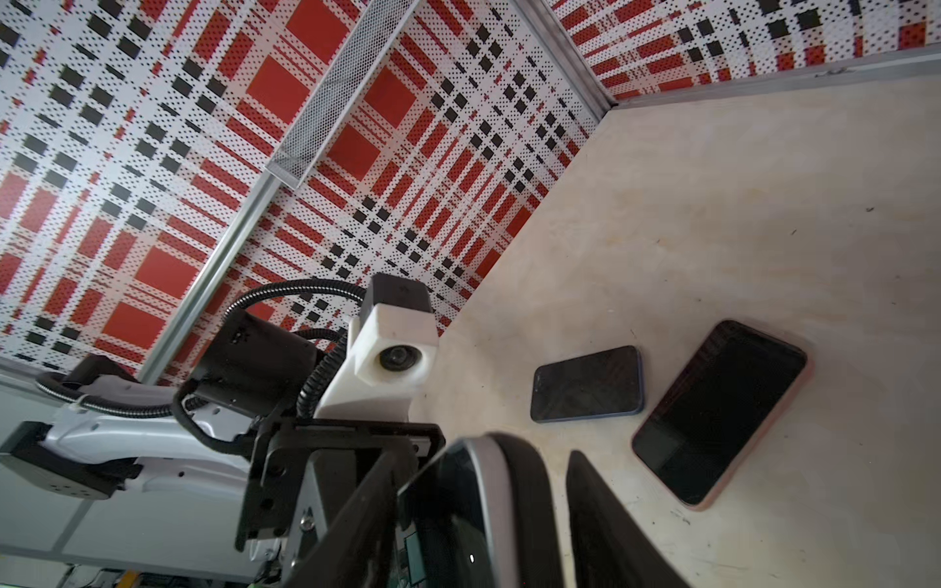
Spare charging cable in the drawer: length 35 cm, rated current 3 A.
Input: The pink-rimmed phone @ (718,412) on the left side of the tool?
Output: no
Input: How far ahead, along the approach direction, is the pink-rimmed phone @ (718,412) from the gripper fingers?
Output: 0.137m
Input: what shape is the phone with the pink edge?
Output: It's a flat rectangle with rounded corners.
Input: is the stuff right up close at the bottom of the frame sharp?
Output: no, it's blurry
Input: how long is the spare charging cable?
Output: The spare charging cable is 35 cm long.
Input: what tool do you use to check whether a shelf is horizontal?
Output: a spirit level
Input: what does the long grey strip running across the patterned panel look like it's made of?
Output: metal, by the look of it
